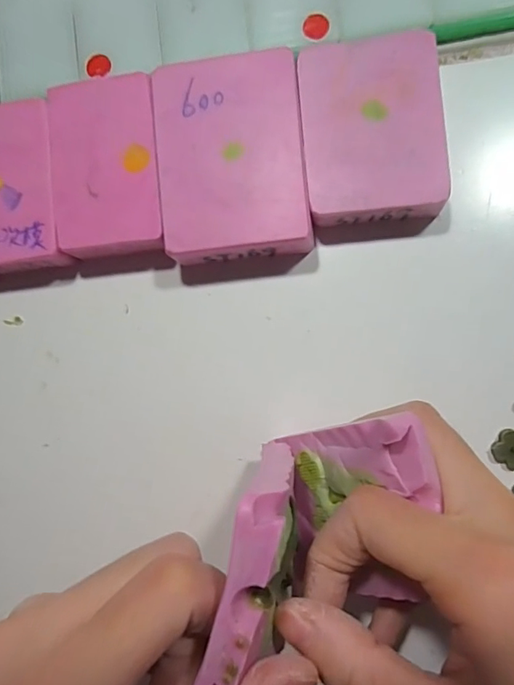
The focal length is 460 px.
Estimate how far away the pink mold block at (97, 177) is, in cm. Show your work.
Edges: (95, 79), (111, 256)
True size ≈ 7.3 cm
Apparent size = √((111 - 95)² + (256 - 79)²) = 178 px
Depth = focal length × true size / apparent size = 460 × 7.3 / 178 = 18.9 cm
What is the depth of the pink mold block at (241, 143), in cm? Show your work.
Edges: (218, 57), (239, 257)
True size ≈ 8.1 cm
Apparent size = √((239 - 218)² + (257 - 57)²) = 201 px
Depth = focal length × true size / apparent size = 460 × 8.1 / 201 = 18.5 cm
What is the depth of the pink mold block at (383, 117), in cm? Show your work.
Edges: (368, 38), (386, 218)
True size ≈ 7.1 cm
Apparent size = √((386 - 368)² + (218 - 38)²) = 181 px
Depth = focal length × true size / apparent size = 460 × 7.1 / 181 = 18.0 cm
